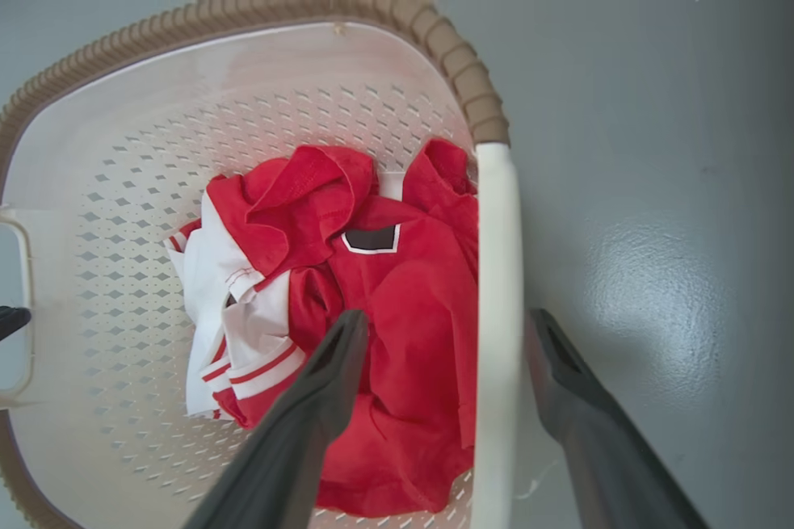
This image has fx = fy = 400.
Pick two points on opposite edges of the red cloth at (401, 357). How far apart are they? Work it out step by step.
Actual size ≈ 18.4 cm
Edge pixels: (327, 147), (449, 492)
Apparent size = sqrt((449 - 327)^2 + (492 - 147)^2) = 366 px
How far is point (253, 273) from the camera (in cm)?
23.3
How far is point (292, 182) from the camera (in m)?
0.220
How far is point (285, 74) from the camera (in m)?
0.164
